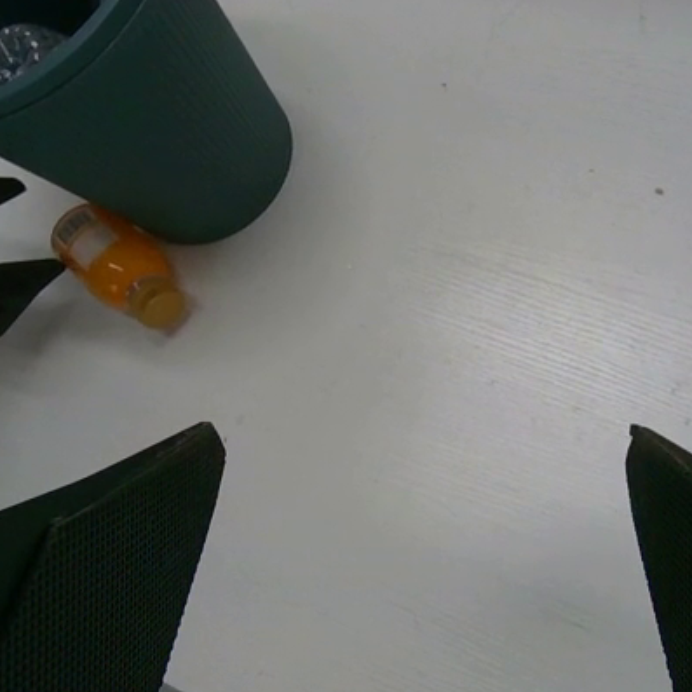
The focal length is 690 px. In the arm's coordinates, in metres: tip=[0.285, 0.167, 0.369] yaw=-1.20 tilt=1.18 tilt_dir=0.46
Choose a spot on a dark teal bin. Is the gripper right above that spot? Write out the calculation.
Dark teal bin: pixel (154, 117)
Where the gripper would land: (545, 521)
Error right in the picture ≈ -0.225 m
Error up in the picture ≈ 0.242 m
Picture right, in the arm's axes = (cos(yaw), sin(yaw)) = (cos(-1.20), sin(-1.20)) = (0.362, -0.932)
Picture up, in the arm's axes = (-sin(yaw), cos(yaw)) = (0.932, 0.362)
Move = error right × picture right + error up × picture up = -0.225 × (0.362, -0.932) + 0.242 × (0.932, 0.362) = (0.144, 0.297) m
New position = tip + move = (0.285, 0.167) + (0.144, 0.297) = (0.429, 0.464) m
Length of the move = √(0.144² + 0.297²) = 0.330 m
Lined up (within 0.02 m)? 0.330 ≥ 0.02, so no
